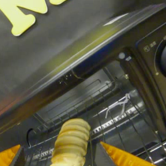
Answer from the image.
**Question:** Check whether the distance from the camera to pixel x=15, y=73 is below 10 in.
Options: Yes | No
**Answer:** No

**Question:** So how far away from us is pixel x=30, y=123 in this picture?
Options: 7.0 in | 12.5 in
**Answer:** 12.5 in

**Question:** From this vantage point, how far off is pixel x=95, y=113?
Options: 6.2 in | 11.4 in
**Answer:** 11.4 in

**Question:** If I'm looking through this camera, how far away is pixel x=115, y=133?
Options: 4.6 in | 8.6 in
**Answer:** 8.6 in

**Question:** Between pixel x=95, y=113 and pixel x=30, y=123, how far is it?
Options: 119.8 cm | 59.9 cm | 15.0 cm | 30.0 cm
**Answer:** 15.0 cm

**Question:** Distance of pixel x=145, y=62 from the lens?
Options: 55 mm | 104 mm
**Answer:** 104 mm

